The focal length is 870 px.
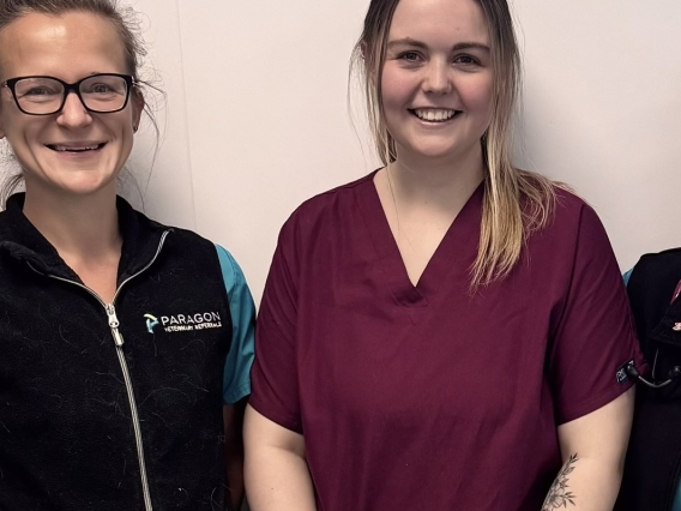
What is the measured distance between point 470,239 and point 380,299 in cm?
16

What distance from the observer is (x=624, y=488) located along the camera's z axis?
129 cm

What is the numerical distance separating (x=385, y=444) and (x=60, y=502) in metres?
0.46

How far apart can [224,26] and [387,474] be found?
0.85 m

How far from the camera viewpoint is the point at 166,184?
5.40 feet

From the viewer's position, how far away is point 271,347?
53.0 inches

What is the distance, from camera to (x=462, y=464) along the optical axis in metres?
1.20

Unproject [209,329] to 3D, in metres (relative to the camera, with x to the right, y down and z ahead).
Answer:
(-0.20, 0.11, 1.34)

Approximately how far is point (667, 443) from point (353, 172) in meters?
0.74

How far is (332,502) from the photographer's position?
128 cm

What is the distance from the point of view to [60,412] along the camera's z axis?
1.22 meters

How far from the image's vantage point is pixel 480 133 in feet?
4.18

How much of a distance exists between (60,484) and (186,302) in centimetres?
31

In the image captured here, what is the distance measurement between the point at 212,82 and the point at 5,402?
68 centimetres

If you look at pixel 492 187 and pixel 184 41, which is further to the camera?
pixel 184 41

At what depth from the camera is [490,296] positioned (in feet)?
4.06

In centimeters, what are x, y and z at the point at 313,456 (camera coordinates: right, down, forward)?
(-4, 30, 130)

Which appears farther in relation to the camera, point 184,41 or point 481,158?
point 184,41

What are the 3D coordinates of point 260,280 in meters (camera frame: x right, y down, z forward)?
(-0.15, 0.05, 1.66)

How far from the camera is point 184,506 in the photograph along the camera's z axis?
1264mm
